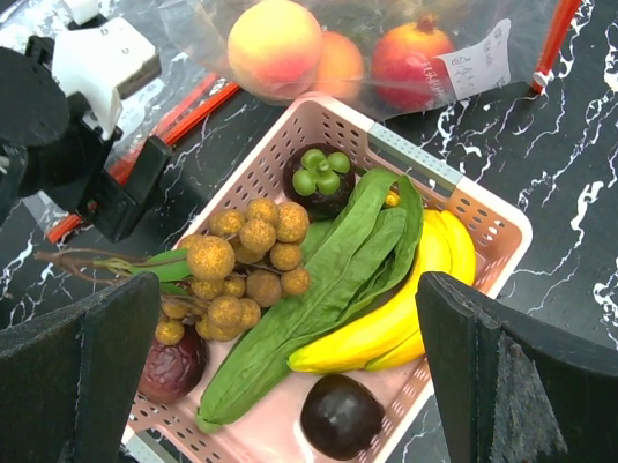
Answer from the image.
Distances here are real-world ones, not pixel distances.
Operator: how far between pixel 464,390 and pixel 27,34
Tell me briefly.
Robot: Pixel 464,390 and pixel 27,34 are 61.4 cm apart.
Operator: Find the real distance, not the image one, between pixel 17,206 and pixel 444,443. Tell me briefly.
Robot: The Euclidean distance from pixel 17,206 to pixel 444,443 measures 46.8 cm.
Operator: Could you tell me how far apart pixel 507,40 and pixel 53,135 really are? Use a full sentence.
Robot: Measured point to point, pixel 507,40 and pixel 53,135 are 30.2 cm apart.
